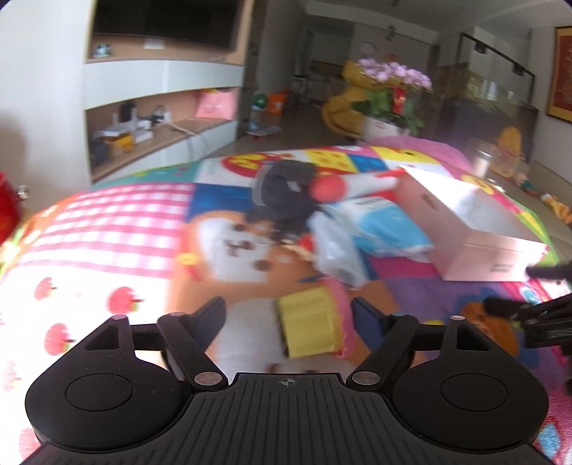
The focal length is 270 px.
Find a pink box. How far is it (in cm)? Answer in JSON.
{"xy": [481, 243], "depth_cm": 24.1}
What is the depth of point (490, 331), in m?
0.206
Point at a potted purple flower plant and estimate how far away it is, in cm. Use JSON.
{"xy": [388, 108], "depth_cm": 120.7}
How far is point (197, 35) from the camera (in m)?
1.425
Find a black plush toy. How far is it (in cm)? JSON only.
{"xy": [281, 196], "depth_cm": 27.2}
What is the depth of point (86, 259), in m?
0.205
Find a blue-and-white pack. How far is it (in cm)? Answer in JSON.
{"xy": [382, 230], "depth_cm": 26.8}
